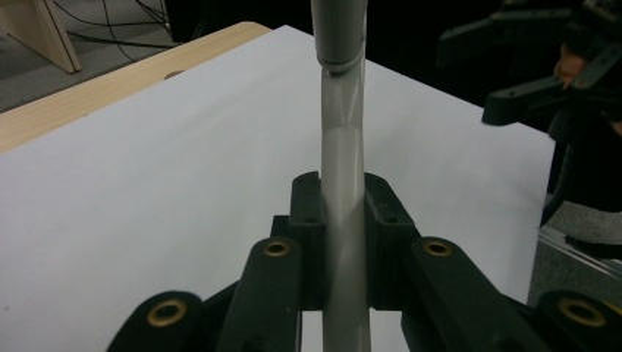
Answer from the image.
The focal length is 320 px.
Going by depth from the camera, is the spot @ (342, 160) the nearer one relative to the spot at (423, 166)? Yes
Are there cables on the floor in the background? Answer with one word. Yes
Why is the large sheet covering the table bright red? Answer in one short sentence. The sheet covering the table is white, not bright red.
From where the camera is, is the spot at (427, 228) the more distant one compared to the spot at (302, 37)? No
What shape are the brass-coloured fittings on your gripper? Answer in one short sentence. They are round rings.
